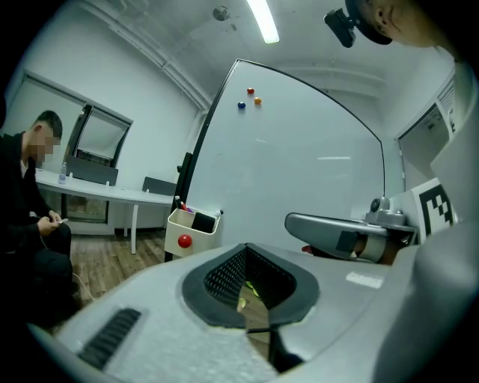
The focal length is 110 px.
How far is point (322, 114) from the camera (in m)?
0.410
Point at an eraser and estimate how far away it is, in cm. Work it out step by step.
Pixel: (203, 221)
Opposite edges: (194, 219), (214, 226)
Apparent span = √((214 - 194)² + (226 - 219)²) = 21 px
Real span ≈ 5.1 cm
Distance from the camera = focal length × real span / apparent span = 110 × 5.1 / 21 = 26.7 cm
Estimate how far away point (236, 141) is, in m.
0.358
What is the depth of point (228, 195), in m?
0.347
